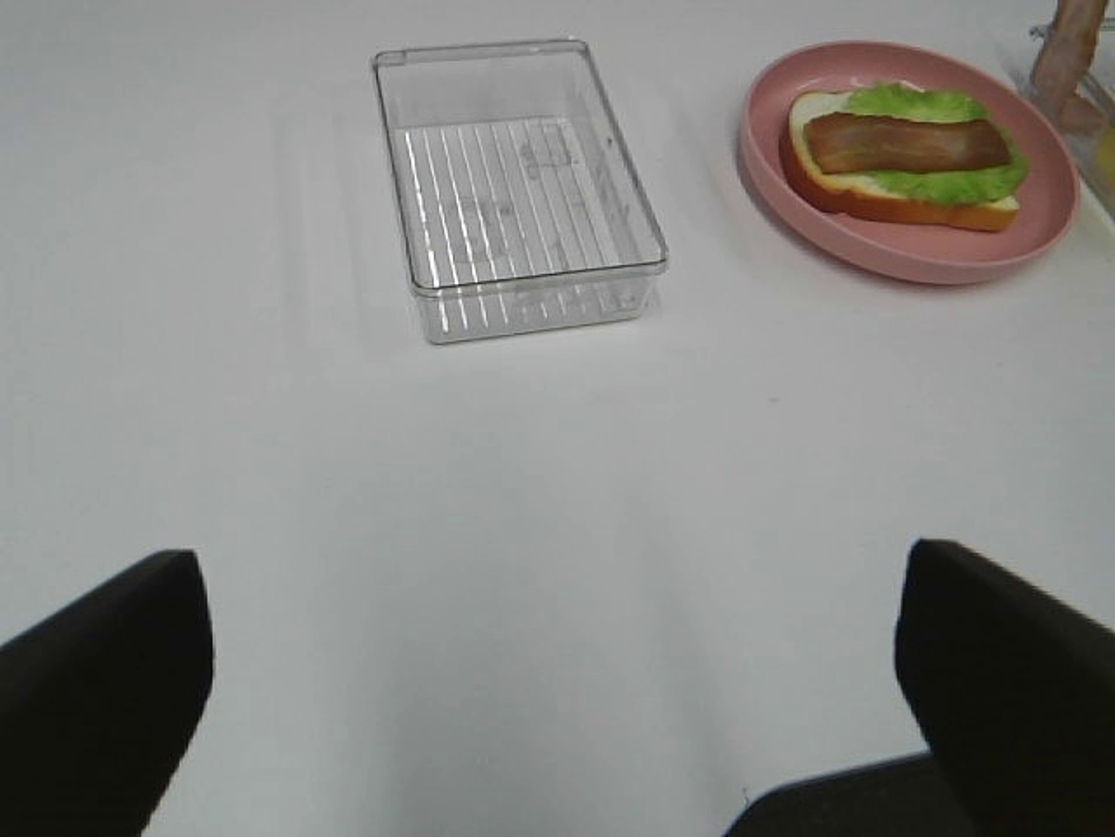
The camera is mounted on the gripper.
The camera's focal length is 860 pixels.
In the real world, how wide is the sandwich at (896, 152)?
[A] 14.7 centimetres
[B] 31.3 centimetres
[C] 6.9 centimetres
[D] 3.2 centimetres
[A]
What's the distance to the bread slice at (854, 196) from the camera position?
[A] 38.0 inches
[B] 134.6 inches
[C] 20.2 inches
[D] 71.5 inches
[C]
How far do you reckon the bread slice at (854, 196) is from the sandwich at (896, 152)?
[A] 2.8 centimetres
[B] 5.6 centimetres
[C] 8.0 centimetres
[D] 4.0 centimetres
[D]
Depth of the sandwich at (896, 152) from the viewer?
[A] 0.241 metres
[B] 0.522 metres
[B]
